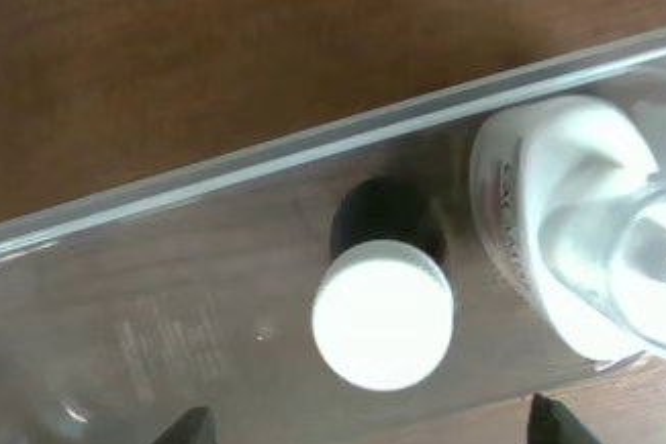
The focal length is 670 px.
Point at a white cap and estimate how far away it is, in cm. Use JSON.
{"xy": [385, 307], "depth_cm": 15.0}
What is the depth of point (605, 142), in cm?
14.3
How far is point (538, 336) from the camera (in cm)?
25.6
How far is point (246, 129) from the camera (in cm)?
25.6
